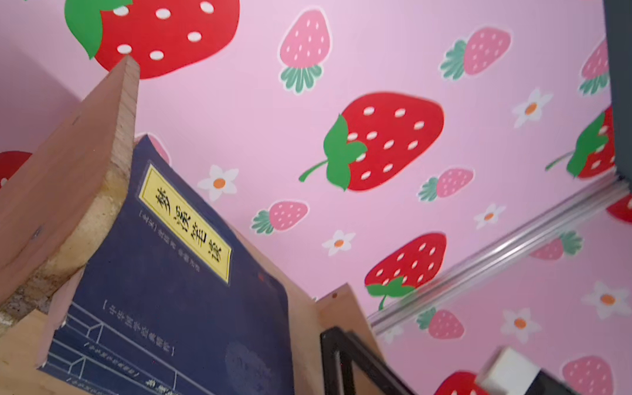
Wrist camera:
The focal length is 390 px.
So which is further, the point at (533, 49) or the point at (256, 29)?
point at (533, 49)
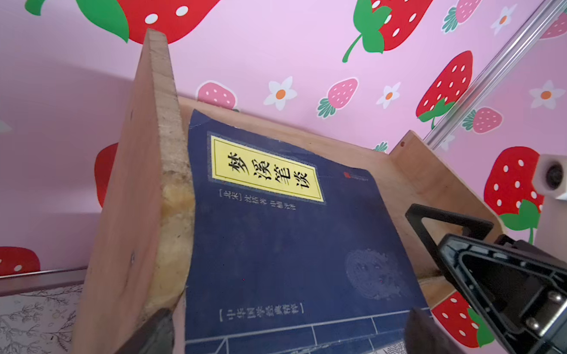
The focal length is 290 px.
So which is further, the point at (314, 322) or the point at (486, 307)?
point at (486, 307)
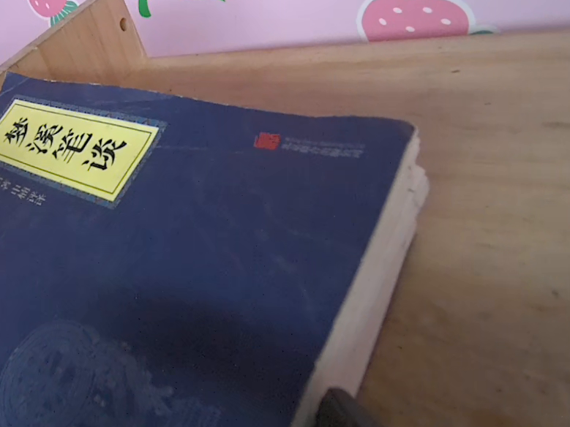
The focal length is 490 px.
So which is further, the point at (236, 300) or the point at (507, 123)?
point at (507, 123)
